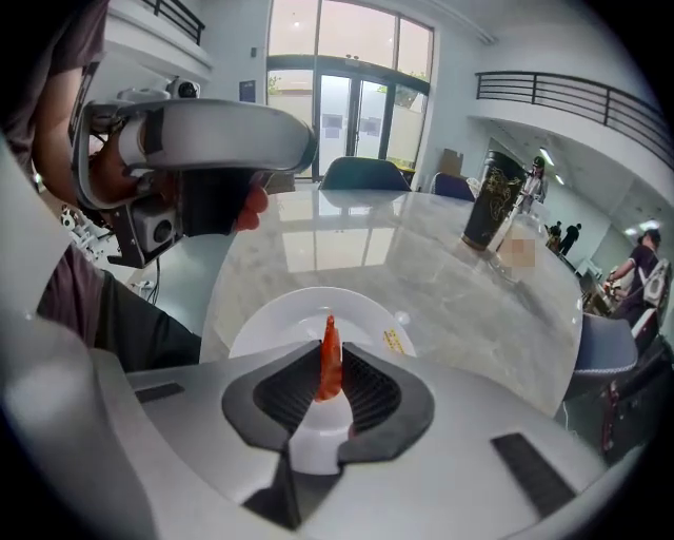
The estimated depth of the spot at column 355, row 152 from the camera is 3040 mm.
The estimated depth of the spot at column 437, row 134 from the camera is 2611 mm.
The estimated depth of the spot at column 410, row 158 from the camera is 3249 mm.
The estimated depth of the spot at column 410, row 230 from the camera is 295 mm.
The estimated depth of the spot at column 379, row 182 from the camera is 535 mm.
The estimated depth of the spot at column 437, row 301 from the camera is 166 mm.
